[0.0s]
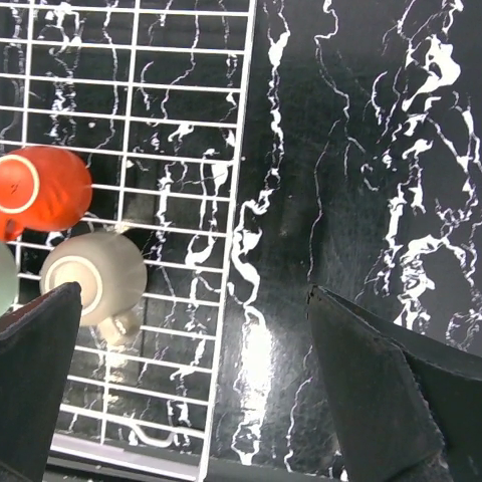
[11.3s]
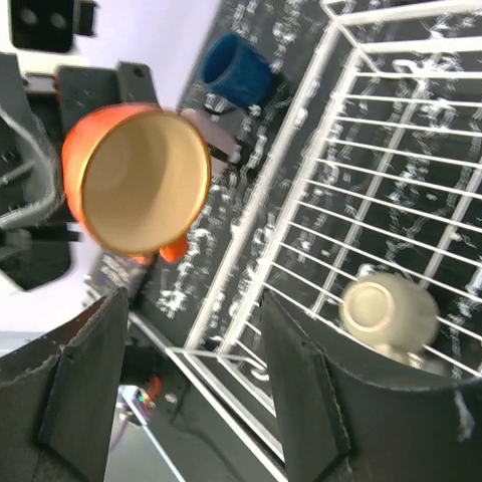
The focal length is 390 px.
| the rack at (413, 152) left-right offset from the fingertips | Right by 238mm |
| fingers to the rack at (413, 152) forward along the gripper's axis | 266mm |
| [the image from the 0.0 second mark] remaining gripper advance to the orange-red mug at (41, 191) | 110mm |
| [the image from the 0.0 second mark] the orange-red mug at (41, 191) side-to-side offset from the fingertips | Left by 98mm |
